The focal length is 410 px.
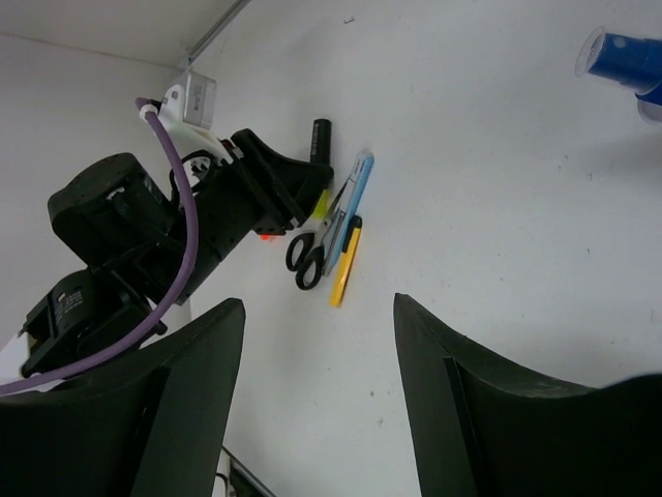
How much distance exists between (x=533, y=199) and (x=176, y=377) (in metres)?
0.25

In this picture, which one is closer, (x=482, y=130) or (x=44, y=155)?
(x=482, y=130)

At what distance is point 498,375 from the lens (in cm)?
7.6

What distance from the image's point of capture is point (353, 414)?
1.405ft

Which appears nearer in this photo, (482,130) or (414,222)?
(482,130)

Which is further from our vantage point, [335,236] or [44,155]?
[44,155]

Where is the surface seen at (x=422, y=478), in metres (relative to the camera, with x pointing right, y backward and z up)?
(0.023, -0.105, -0.059)

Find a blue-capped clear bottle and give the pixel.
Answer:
[620, 56]

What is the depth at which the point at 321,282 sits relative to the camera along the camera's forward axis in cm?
46.1

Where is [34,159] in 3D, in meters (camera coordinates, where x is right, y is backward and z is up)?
(-0.519, -0.703, 0.159)

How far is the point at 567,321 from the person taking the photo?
10.02 inches

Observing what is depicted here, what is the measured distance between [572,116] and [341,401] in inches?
13.43

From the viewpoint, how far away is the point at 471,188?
304mm

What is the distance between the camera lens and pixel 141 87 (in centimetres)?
81.1

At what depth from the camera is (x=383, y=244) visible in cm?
38.0

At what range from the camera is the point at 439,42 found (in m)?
0.32

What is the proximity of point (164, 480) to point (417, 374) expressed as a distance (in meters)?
0.06

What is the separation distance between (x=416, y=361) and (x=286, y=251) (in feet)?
1.36
